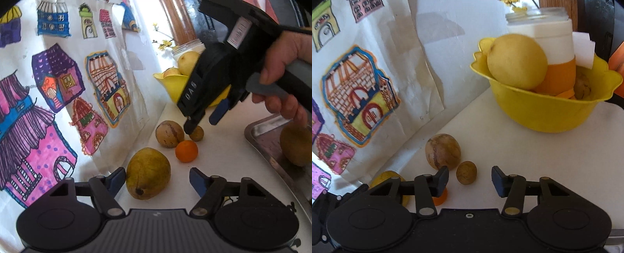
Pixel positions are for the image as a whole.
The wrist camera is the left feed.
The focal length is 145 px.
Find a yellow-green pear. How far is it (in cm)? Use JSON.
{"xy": [148, 173], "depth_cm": 14.8}
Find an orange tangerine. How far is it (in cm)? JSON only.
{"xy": [186, 151], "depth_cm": 20.0}
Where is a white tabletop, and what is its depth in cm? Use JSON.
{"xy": [224, 155], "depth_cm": 19.4}
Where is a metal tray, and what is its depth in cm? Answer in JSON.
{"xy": [263, 132], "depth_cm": 19.9}
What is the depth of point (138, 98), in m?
0.271
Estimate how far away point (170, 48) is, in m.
0.334
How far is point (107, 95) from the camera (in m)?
0.179
